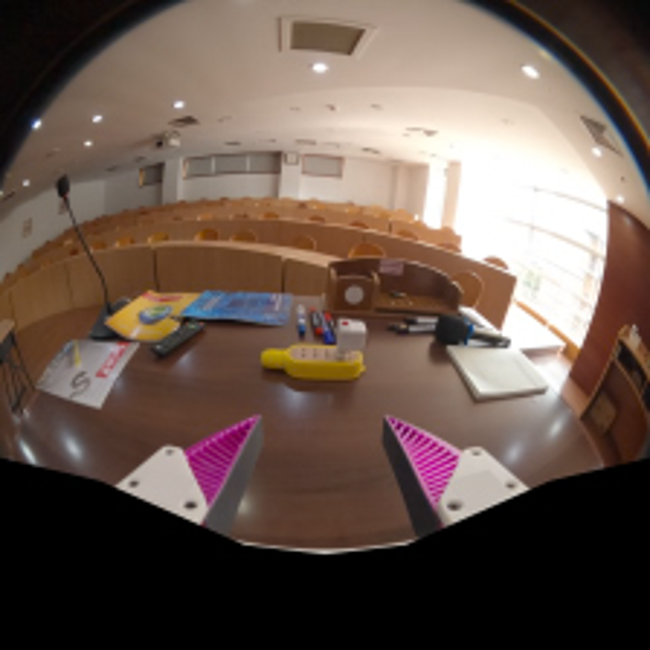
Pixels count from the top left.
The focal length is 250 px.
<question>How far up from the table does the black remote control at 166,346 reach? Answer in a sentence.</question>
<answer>I'd say 2.4 cm.</answer>
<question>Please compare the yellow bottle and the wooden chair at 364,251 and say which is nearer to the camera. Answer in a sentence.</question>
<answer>That would be the yellow bottle.</answer>
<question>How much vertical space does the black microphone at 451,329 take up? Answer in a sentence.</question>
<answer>It stands 5.9 cm high.</answer>
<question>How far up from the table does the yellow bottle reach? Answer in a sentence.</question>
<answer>It's 3.6 cm tall.</answer>
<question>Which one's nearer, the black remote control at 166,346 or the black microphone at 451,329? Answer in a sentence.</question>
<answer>Pretty sure it's the black remote control.</answer>
